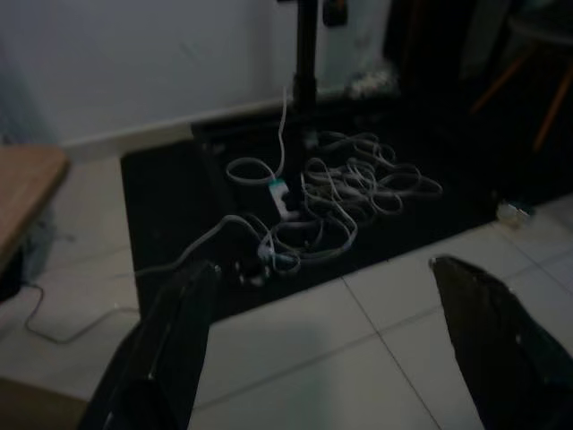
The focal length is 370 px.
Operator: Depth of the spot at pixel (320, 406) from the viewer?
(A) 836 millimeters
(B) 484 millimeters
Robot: A
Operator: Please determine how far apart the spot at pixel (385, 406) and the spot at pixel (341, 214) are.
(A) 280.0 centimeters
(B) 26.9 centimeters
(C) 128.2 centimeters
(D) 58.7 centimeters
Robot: D
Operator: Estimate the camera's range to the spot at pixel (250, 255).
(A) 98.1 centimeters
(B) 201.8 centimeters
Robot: A
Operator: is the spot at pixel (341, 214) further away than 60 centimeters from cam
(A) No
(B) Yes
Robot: B
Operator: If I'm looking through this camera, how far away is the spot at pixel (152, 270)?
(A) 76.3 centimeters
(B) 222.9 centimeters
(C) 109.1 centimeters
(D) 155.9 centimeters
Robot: C
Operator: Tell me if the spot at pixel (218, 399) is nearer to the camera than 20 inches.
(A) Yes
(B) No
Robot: B
